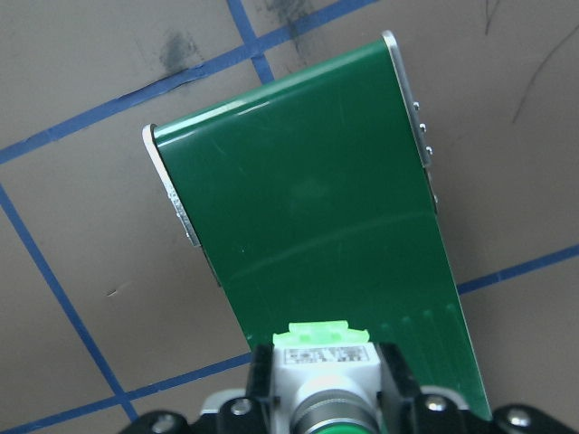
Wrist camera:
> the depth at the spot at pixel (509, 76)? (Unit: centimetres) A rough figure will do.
31 cm.
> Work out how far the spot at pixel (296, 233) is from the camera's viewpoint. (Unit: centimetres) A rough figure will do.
27 cm.
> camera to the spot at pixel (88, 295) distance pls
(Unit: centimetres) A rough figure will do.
37 cm.
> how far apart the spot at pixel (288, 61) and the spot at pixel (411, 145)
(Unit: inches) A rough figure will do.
5 in.
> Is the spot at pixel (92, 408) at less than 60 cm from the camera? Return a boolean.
True
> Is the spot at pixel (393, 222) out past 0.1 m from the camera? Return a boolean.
True
